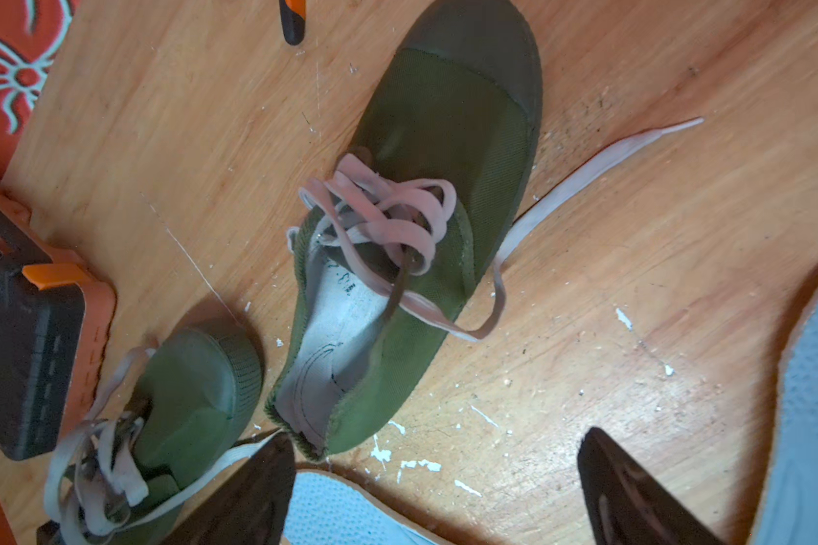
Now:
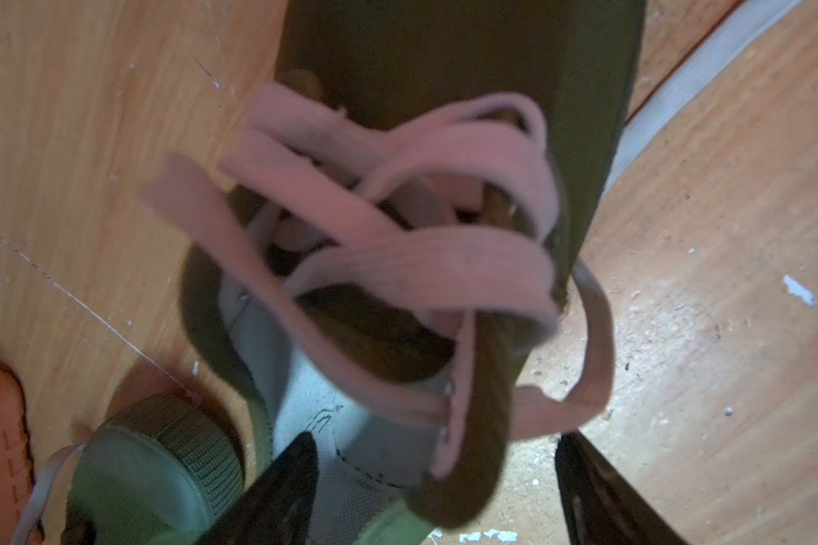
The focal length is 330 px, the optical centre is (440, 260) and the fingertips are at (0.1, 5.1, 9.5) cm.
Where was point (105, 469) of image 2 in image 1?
[177, 357]
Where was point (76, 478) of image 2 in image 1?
[150, 363]
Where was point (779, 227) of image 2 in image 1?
[614, 278]
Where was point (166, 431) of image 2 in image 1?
[223, 339]
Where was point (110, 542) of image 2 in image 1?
[165, 410]
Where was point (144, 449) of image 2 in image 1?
[209, 346]
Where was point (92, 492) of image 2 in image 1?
[159, 375]
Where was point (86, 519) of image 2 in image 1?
[147, 396]
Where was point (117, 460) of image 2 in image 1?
[187, 351]
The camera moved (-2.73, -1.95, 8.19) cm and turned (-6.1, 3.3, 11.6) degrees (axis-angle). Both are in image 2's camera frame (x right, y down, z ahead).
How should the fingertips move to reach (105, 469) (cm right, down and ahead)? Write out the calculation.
Same point in image 1: (177, 357)
Lens distortion: small
Corrected for the turn = (177, 357) rotated by (6.1, -3.3, -11.6) degrees = (177, 376)
Parallax in y = 376 - 469 = -93 px
Pixels from centre = 376 - 260 = 116 px
Depth = (focal length * move down - pixels from centre * move ahead) / parallax = (330 * (-1.95) - 116 * 8.19) / (-93) = (-643.5 - 950.04) / (-93) = -1593.54 / (-93) = 17.1 cm
Right of the camera ≈ -17.4 cm
Down from the camera ≈ 10.2 cm
From the fingertips = (right, down, depth) - fingertips = (-17.4, 10.2, 17.1) - (0.1, 5.1, 9.5) = (-17.5, 5.1, 7.6) cm
Is that point where the fingertips would close? no
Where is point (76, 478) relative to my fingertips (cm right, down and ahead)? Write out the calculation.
Same point in image 1: (150, 363)
Lens distortion: small
Corrected for the turn = (150, 363) rotated by (6.1, -3.3, -11.6) degrees = (151, 388)
Parallax in y = 388 - 478 = -90 px
Pixels from centre = 388 - 260 = 128 px
Depth = (focal length * move down - pixels from centre * move ahead) / parallax = (330 * (-1.95) - 128 * 8.19) / (-90) = (-643.5 - 1048.32) / (-90) = -1691.82 / (-90) = 18.8 cm
Right of the camera ≈ -20.8 cm
Down from the camera ≈ 11.7 cm
From the fingertips = (right, down, depth) - fingertips = (-20.8, 11.7, 18.8) - (0.1, 5.1, 9.5) = (-20.9, 6.6, 9.3) cm
Is that point where the fingertips would close? no
